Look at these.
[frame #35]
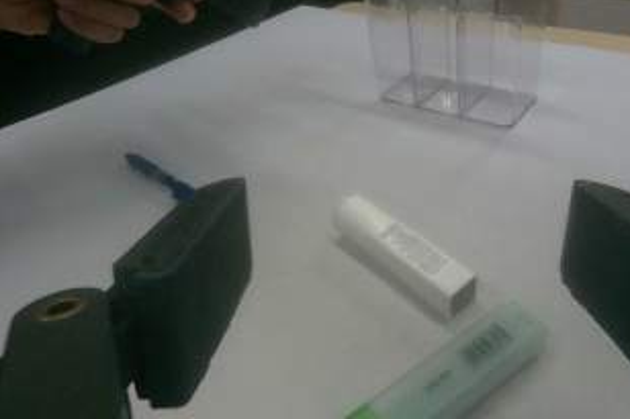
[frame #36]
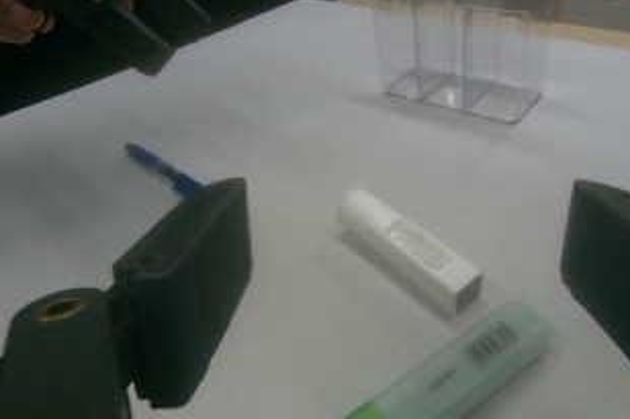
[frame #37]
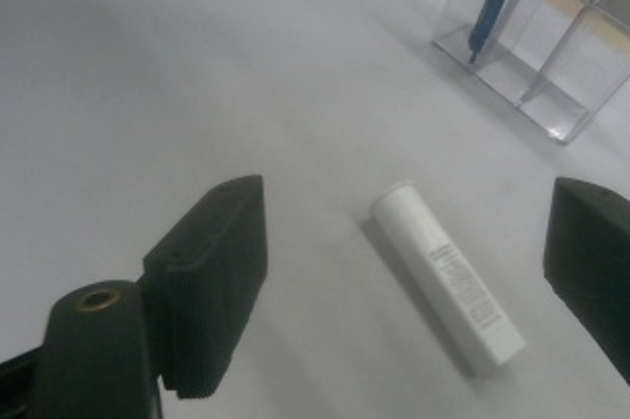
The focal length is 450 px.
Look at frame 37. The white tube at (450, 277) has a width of 2.5 cm.
